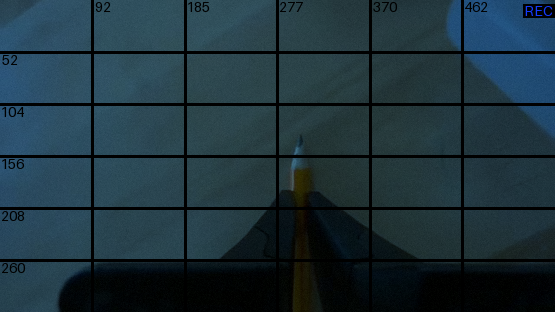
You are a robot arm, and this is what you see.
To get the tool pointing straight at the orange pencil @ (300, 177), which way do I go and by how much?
0.003 metres left / 0.017 metres up.
